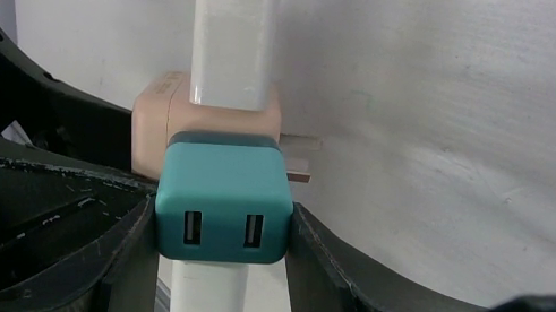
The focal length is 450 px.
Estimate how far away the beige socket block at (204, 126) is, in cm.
16.8
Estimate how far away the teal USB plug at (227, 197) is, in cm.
12.9
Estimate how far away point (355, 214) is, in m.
0.225
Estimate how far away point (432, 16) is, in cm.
17.7
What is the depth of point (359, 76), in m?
0.208
